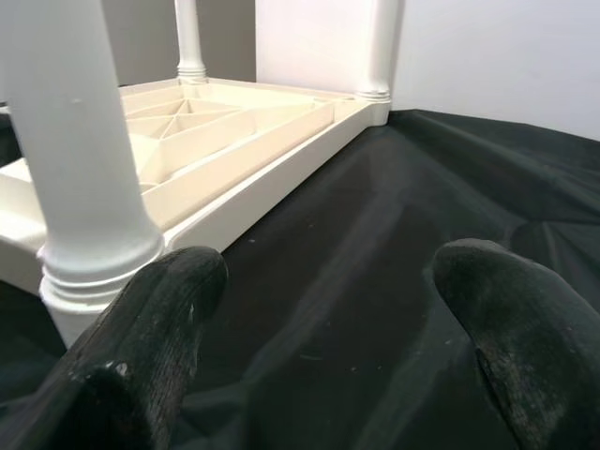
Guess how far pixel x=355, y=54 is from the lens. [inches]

23.2

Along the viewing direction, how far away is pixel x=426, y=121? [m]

0.541

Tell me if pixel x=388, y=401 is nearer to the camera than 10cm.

no

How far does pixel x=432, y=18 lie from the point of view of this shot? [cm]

53.3

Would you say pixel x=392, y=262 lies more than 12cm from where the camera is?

yes

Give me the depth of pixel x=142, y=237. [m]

0.168

